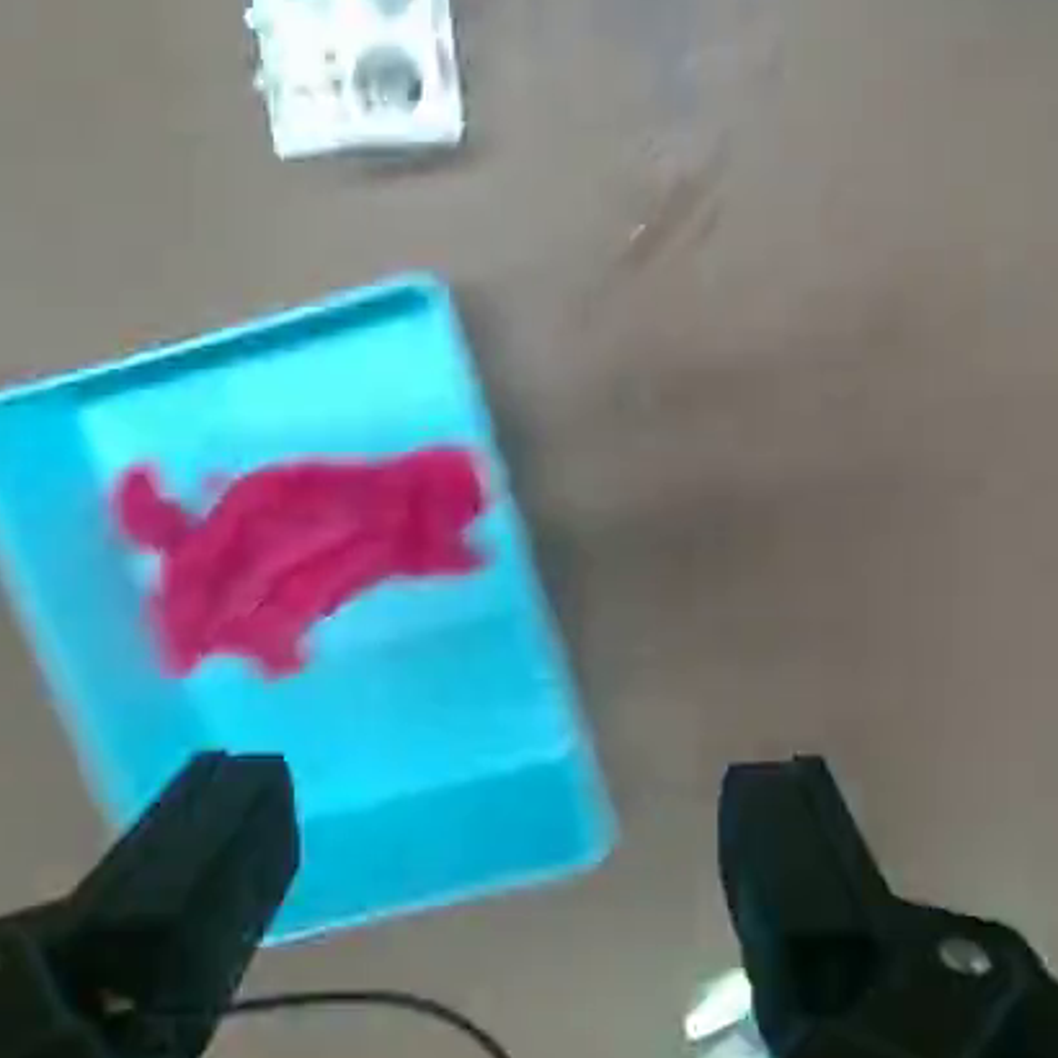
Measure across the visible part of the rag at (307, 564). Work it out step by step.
Actual span ≈ 18.1 cm
Endpoints: (158, 575), (480, 553)
Span in the image = sqrt((480 - 158)^2 + (575 - 553)^2) = 323 px
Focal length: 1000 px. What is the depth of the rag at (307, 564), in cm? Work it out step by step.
Distance = focal length * actual span / span in the image = 1000 * 18.1 / 323 = 56.0 cm
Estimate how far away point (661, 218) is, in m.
0.545
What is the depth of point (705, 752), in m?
0.629
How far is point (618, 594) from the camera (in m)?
0.601
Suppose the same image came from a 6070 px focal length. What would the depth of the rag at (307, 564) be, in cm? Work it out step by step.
Distance = focal length * actual span / span in the image = 6070 * 18.1 / 323 = 340.1 cm
